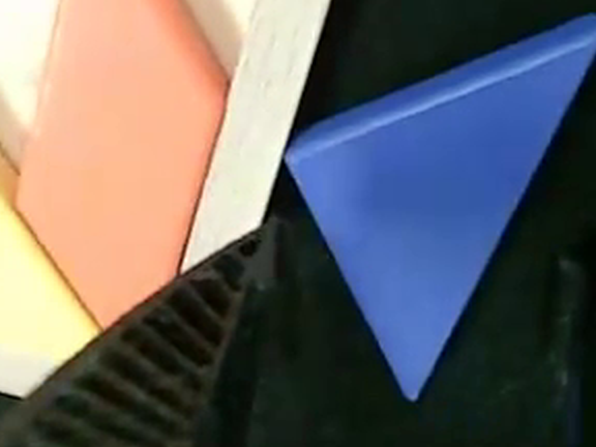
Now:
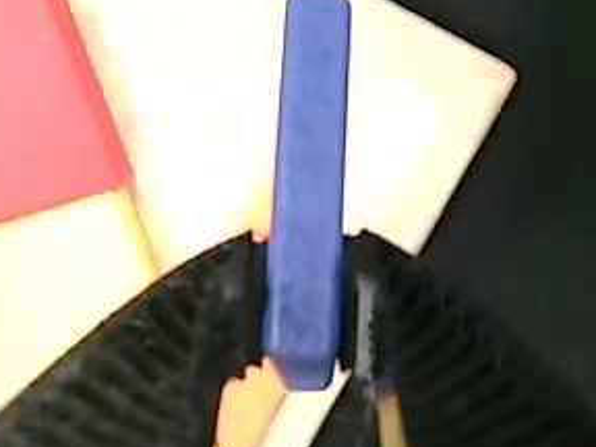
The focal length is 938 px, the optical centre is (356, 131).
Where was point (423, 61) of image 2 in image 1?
out of view
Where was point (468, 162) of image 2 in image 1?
out of view
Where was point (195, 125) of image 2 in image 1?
out of view
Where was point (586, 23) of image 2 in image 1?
out of view
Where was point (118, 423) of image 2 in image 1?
on the gripper
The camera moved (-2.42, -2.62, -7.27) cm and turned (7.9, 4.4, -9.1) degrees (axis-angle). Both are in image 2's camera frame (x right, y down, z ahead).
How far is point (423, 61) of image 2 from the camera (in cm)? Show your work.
Same point in image 1: out of view, so can't triangulate
Depth ≈ 19.3 cm
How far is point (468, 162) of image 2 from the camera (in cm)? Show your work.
Same point in image 1: out of view, so can't triangulate
Depth ≈ 20.3 cm
